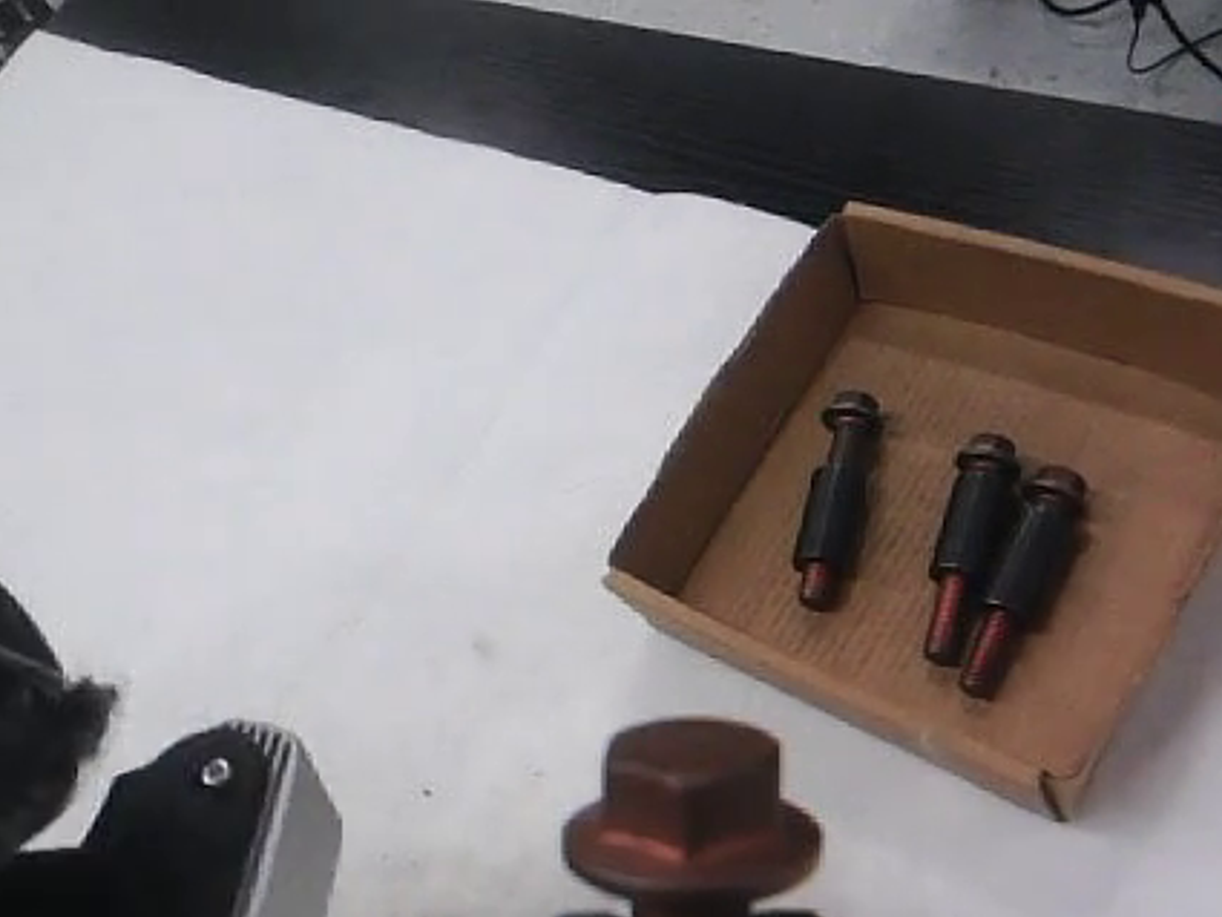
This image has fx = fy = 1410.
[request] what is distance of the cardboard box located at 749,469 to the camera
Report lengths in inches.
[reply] 18.6 inches
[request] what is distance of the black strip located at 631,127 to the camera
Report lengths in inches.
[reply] 22.7 inches
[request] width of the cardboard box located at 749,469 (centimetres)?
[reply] 16.0 centimetres
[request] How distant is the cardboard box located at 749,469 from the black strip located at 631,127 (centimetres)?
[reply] 18.6 centimetres
